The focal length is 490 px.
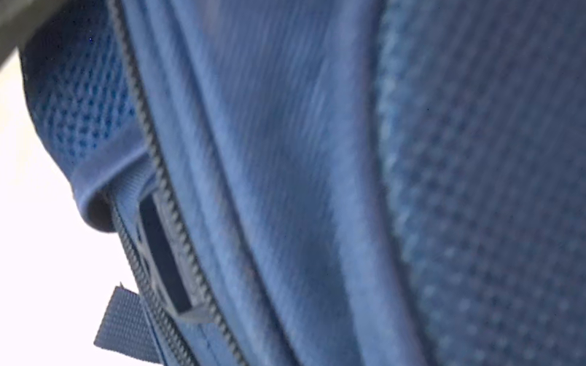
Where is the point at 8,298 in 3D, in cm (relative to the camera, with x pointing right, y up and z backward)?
(-16.7, -6.3, -25.9)

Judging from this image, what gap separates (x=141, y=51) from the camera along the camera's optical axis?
68 mm

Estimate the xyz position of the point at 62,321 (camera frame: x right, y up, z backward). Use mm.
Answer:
(-123, -69, -240)

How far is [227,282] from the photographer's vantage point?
2.63 inches

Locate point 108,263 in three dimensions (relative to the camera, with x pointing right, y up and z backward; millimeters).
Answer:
(-96, -39, -241)

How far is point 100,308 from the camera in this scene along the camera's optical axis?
233 millimetres

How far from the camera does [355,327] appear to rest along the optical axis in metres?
0.064

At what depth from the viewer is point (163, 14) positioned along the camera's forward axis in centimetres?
6.5

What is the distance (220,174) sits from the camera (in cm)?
6.5

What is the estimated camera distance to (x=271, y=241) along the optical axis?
0.065 metres

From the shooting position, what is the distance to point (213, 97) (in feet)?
0.210

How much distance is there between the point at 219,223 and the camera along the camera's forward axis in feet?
0.213
